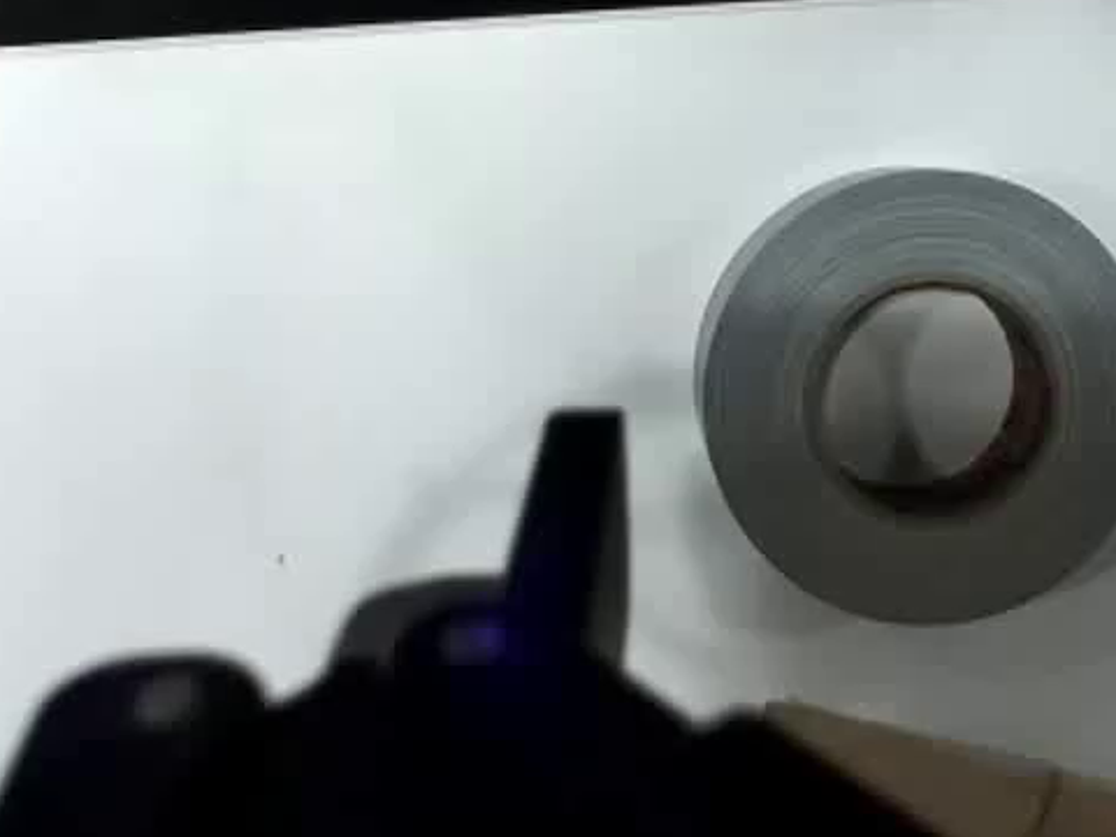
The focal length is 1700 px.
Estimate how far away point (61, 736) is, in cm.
10.4
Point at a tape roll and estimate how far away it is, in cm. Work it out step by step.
Position in the image: (938, 550)
Edge pixels: (926, 170), (926, 622)
Apparent size = 622 − 170 = 452 px
Physical size ≈ 15.1 cm
Depth = focal length × physical size / apparent size = 1700 × 15.1 / 452 = 56.8 cm
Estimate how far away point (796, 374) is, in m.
0.561
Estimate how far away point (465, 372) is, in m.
0.569
